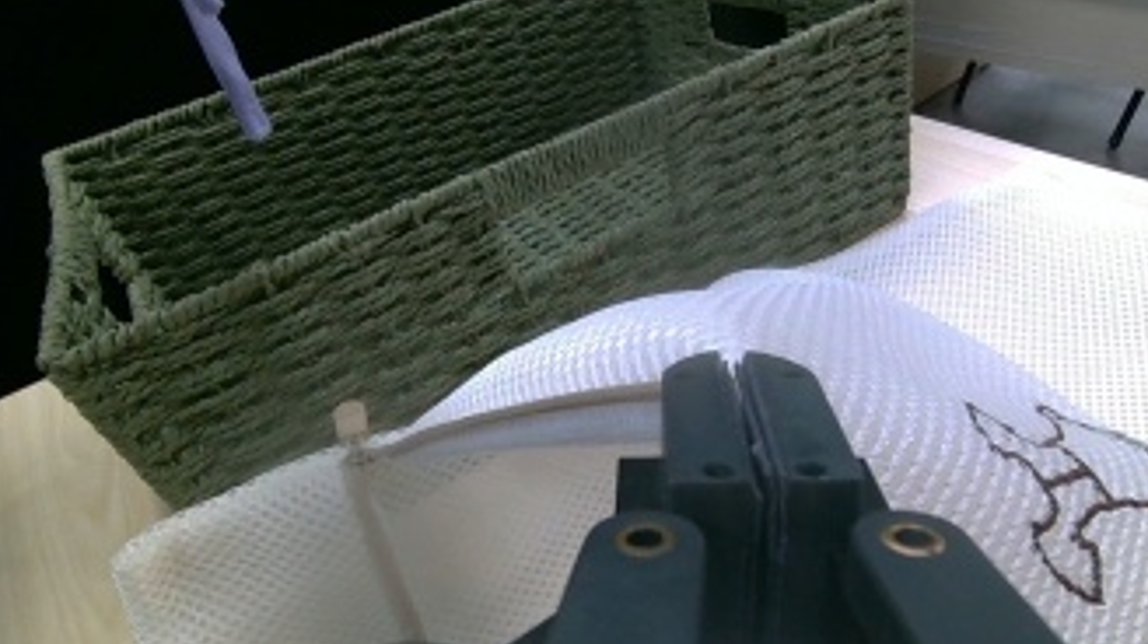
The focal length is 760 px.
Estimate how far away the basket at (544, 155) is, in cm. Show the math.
Real span ≈ 37.1 cm
Edges: (38, 357), (908, 46)
Span in pixels = √((908 - 38)² + (357 - 46)²) = 924 px
Distance = focal length × real span / span in pixels = 760 × 37.1 / 924 = 30.5 cm
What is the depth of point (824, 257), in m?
0.40
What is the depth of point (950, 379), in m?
0.19
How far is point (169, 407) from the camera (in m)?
0.25
